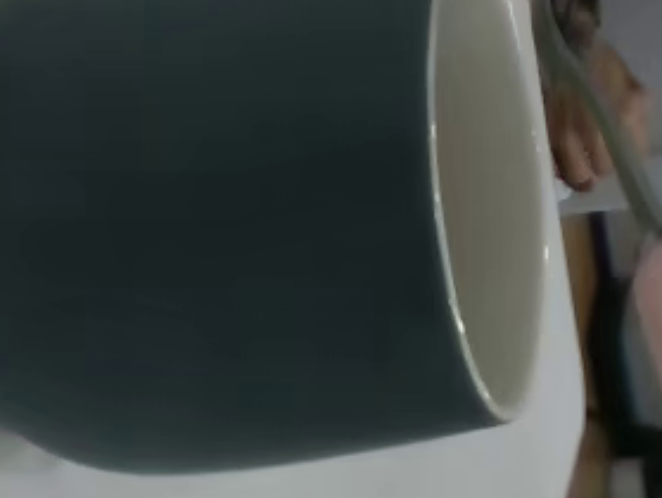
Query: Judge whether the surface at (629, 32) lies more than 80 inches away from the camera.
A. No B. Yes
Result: A.
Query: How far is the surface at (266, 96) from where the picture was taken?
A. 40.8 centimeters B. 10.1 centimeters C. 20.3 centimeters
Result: C.
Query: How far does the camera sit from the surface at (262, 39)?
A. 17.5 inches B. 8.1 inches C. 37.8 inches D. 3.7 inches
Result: B.
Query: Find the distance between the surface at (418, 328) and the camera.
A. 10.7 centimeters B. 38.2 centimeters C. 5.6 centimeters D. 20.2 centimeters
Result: D.
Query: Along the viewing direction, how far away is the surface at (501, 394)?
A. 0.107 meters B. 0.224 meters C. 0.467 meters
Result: B.
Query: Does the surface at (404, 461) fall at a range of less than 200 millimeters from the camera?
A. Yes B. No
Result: B.
